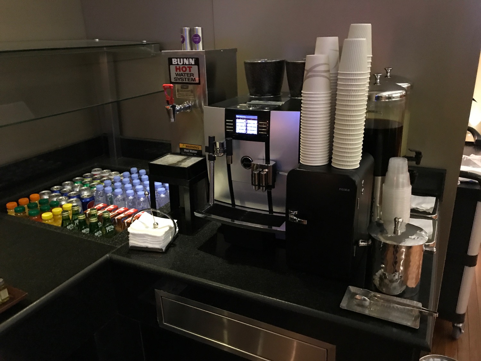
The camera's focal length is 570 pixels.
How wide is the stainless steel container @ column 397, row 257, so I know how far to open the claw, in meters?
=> Roughly 0.139 m
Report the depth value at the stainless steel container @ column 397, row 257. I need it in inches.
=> Roughly 61.7 in
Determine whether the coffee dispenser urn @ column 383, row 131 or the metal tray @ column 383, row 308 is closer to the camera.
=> The metal tray
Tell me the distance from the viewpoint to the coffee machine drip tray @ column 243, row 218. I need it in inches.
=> Roughly 71.4 in
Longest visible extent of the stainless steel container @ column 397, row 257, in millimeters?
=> Roughly 210 mm
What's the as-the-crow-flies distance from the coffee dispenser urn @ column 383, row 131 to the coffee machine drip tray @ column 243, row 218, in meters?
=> Roughly 0.524 m
